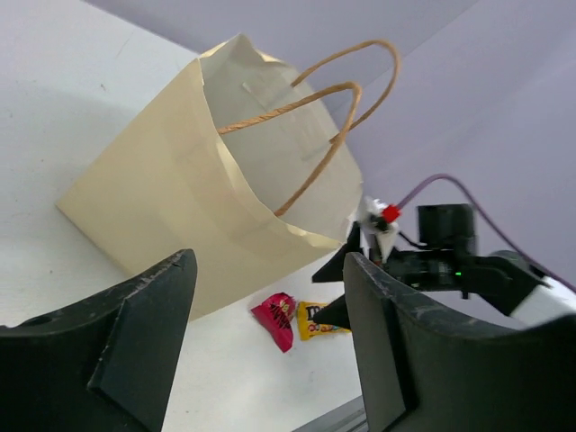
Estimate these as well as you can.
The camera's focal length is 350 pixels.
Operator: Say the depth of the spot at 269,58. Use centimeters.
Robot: 35.9 cm
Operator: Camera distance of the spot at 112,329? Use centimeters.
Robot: 7.9 cm
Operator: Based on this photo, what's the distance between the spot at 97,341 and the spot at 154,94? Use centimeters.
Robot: 59.0 cm
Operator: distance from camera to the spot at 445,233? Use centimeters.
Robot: 44.1 cm
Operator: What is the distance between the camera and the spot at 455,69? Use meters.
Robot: 0.801 m
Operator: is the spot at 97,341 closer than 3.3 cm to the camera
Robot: no
